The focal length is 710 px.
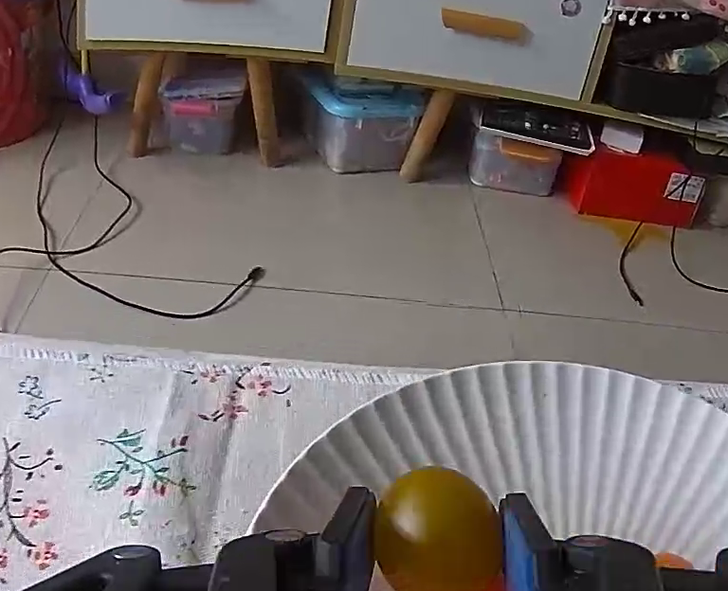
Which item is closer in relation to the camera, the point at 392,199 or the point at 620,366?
the point at 620,366

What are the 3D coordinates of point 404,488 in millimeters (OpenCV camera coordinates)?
(8, 41, 146)

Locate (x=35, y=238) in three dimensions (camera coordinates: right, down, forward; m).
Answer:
(-0.442, -0.082, 0.877)

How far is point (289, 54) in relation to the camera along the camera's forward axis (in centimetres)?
95.5

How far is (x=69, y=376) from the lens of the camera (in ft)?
0.85

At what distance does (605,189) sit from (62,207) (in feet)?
2.72

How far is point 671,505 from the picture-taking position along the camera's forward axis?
21.5cm

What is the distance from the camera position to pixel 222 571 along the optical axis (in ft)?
0.31

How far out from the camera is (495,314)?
34.48 inches

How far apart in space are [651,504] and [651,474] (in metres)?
0.01

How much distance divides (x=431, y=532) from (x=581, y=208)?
1038 mm

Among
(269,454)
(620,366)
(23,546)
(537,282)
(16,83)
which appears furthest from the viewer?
(16,83)

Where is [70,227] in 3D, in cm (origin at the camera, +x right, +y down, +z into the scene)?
(-40.0, -9.6, 90.2)

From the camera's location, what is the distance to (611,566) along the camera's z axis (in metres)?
0.09

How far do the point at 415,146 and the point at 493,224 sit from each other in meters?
0.17

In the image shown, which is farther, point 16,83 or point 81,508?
point 16,83

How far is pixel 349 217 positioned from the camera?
3.316ft

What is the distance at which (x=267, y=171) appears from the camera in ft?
3.53

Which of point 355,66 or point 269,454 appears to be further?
point 355,66

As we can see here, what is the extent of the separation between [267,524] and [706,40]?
101.2 centimetres

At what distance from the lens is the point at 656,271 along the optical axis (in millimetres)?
1008

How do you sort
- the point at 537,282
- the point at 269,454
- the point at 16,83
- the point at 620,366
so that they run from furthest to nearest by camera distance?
the point at 16,83 → the point at 537,282 → the point at 620,366 → the point at 269,454

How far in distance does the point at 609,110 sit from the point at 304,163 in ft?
1.58
